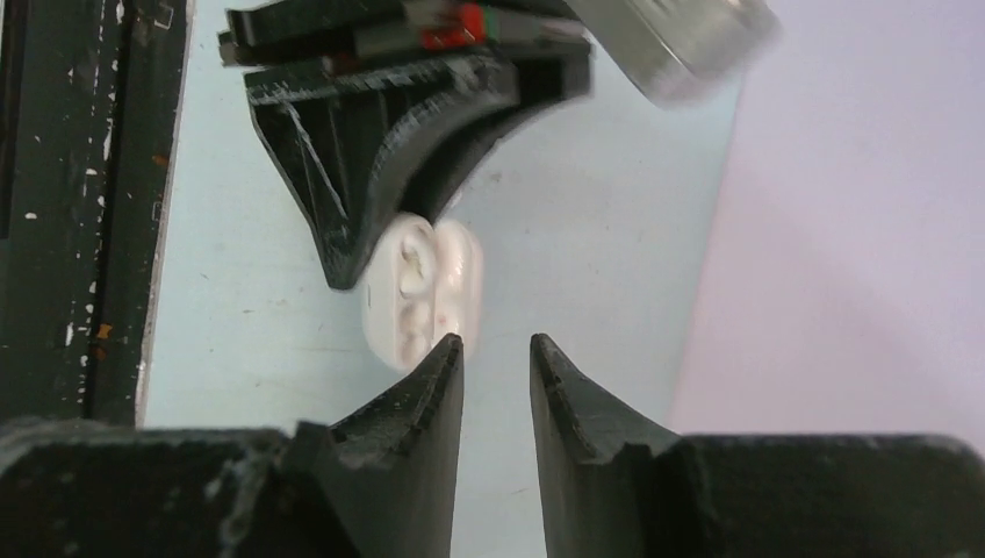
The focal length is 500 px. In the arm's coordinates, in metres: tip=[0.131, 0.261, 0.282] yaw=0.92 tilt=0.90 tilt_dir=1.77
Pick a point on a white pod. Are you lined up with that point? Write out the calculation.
White pod: at (422, 279)
Going straight down, the gripper lands at: (395, 296)
Offset right in the picture: about 0.011 m
Offset up in the picture: about 0.005 m
Picture right, in the arm's axes = (cos(yaw), sin(yaw)) = (cos(0.92), sin(0.92)) = (0.606, 0.796)
Picture up, in the arm's axes = (-sin(yaw), cos(yaw)) = (-0.796, 0.606)
Move = offset right * picture right + offset up * picture up = 0.011 * (0.606, 0.796) + 0.005 * (-0.796, 0.606) = (0.003, 0.012) m
New position = tip + move = (0.131, 0.261) + (0.003, 0.012) = (0.134, 0.273) m
Length of the move = sqrt(0.003^2 + 0.012^2) = 0.012 m
Lined up (within 0.02 m)? 0.012 < 0.02, so yes
